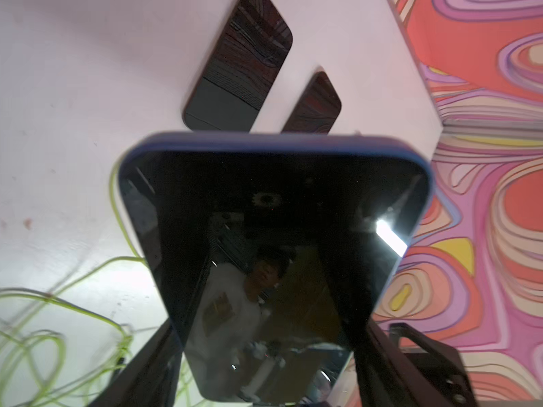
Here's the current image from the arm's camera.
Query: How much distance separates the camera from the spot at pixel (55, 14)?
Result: 145 mm
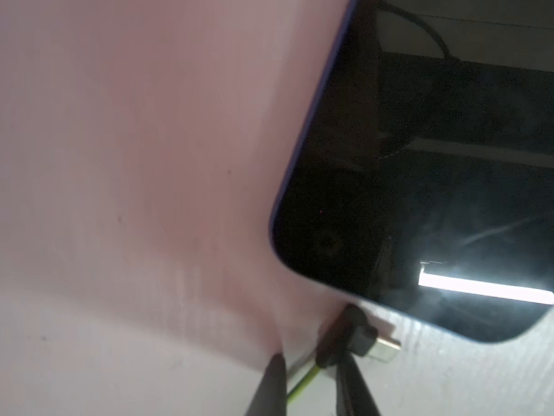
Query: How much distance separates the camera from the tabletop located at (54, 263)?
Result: 91 mm
